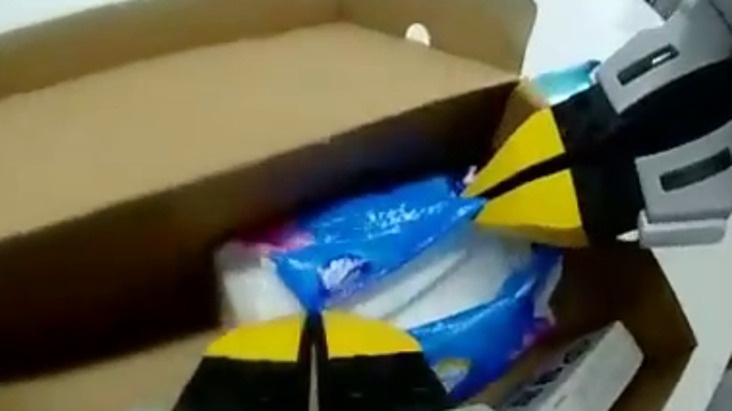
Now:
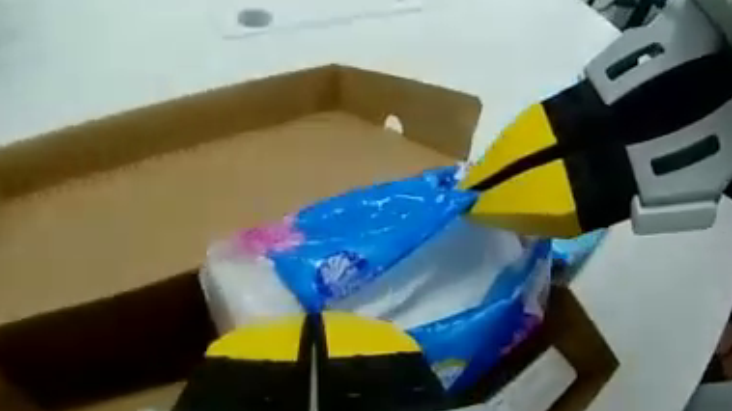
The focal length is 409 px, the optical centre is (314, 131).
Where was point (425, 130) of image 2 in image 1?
[461, 39]
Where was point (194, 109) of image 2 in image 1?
[175, 7]
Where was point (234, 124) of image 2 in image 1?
[223, 29]
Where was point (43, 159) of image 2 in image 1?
out of view
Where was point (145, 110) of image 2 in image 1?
[116, 7]
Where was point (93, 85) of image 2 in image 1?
out of view
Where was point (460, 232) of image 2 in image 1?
moved
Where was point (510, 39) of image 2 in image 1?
out of view
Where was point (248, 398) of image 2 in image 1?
on the gripper
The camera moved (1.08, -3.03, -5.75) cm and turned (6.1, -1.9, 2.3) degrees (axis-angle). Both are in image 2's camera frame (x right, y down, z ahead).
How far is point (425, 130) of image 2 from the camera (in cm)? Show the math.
In image 1: (461, 39)
Lens distortion: too large to triangulate
Estimated depth ≈ 26.2 cm
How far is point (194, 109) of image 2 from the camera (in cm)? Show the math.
In image 1: (175, 7)
Lens distortion: too large to triangulate
Estimated depth ≈ 29.8 cm
